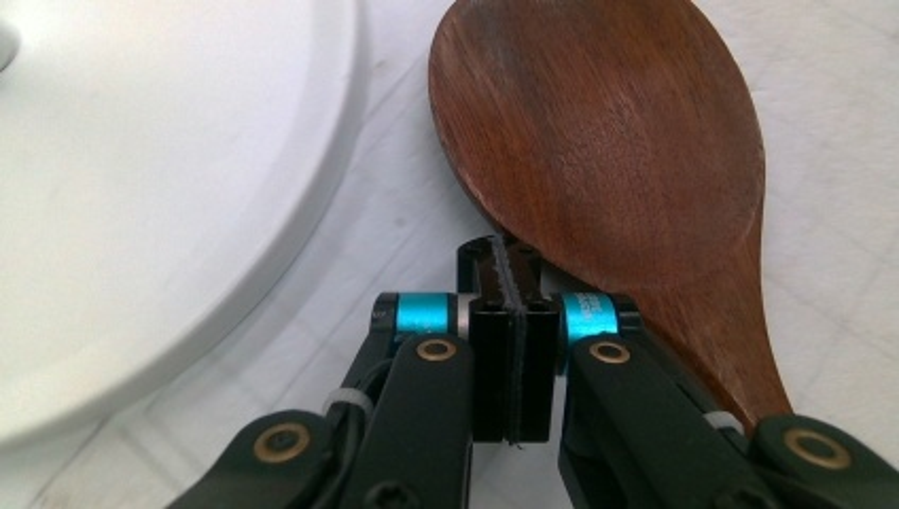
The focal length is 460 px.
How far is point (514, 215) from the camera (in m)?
0.094
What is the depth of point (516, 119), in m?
0.098
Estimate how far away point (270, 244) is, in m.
0.108
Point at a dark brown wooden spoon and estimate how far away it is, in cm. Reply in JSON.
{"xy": [590, 102], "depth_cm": 9.8}
